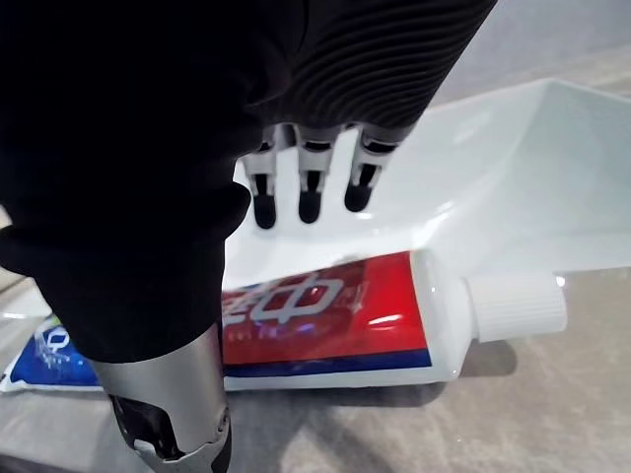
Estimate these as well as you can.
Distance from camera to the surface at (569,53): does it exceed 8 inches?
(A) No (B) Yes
B
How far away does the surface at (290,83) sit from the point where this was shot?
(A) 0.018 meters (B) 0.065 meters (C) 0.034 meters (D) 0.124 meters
B
